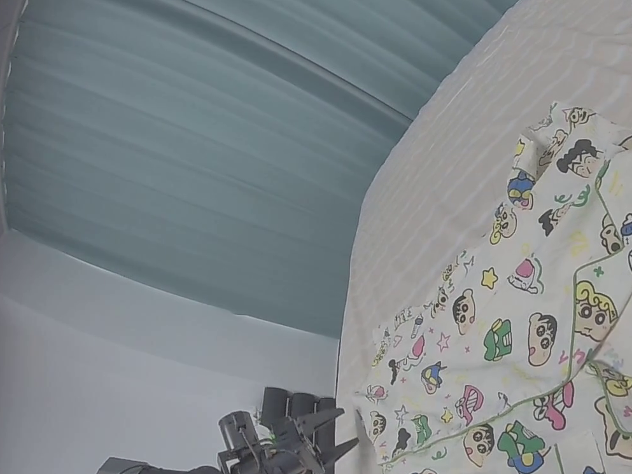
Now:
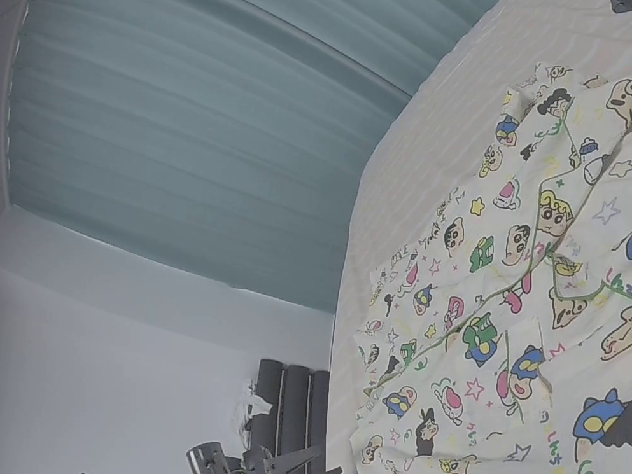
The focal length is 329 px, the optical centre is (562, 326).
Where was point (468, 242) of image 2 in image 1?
[480, 321]
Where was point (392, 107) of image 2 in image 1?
[391, 131]
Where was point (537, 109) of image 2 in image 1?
[556, 164]
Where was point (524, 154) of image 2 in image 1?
[543, 223]
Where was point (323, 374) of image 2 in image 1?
[329, 401]
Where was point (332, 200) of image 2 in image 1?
[333, 227]
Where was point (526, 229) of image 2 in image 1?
[551, 321]
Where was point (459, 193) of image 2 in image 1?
[467, 257]
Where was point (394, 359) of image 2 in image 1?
[405, 432]
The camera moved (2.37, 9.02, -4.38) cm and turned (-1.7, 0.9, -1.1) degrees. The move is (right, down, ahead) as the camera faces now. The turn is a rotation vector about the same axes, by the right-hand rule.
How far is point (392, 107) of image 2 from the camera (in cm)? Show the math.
Match in image 1: (391, 131)
Lens distortion: too large to triangulate
Depth by eye ≈ 124.5 cm
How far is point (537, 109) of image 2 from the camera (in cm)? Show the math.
Match in image 1: (556, 164)
Lens distortion: too large to triangulate
Depth by eye ≈ 36.1 cm
